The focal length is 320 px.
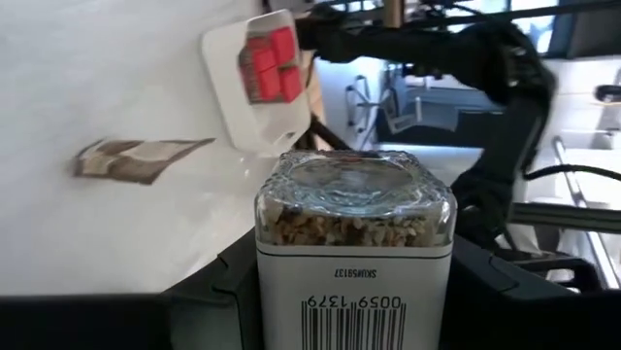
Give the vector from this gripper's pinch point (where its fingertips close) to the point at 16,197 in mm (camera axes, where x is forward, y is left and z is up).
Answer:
(146, 254, 3)

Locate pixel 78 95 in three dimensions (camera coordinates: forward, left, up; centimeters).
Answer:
(29.1, 22.0, 7.7)

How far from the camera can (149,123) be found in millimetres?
362

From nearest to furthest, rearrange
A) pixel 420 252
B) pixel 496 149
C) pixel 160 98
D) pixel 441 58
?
pixel 420 252 < pixel 496 149 < pixel 160 98 < pixel 441 58

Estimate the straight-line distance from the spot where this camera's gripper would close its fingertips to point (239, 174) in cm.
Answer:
43.3

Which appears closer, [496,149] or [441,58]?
[496,149]

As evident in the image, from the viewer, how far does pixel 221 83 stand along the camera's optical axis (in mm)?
445

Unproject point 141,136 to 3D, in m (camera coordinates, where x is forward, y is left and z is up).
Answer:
(0.353, 0.195, 0.047)

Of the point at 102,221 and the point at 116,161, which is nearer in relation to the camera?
the point at 116,161

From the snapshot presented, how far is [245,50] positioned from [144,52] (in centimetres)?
12.8

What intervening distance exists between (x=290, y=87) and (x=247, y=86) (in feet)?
0.212

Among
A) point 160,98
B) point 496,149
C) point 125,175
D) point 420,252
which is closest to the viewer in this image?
point 420,252

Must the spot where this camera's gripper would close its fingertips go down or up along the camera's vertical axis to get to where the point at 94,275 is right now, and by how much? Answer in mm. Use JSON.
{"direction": "down", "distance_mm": 80}

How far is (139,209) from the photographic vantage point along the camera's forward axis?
35.8 centimetres

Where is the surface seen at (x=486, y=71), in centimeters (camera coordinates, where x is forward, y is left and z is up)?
(39.9, -22.2, 13.7)

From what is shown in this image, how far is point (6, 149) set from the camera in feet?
0.813

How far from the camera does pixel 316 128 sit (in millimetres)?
639

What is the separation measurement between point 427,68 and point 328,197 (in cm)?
45.1

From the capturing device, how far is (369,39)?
0.490 meters

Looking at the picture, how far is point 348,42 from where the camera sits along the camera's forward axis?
1.677 ft

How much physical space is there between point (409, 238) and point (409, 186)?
0.014m

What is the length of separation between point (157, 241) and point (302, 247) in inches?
14.96

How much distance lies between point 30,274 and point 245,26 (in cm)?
33.5

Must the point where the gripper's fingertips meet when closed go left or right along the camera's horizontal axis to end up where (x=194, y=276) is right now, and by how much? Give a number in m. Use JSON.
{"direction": "left", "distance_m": 0.035}

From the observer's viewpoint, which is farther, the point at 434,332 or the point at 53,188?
the point at 53,188

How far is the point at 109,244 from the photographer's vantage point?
1.080ft

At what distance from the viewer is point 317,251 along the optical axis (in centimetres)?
6.2
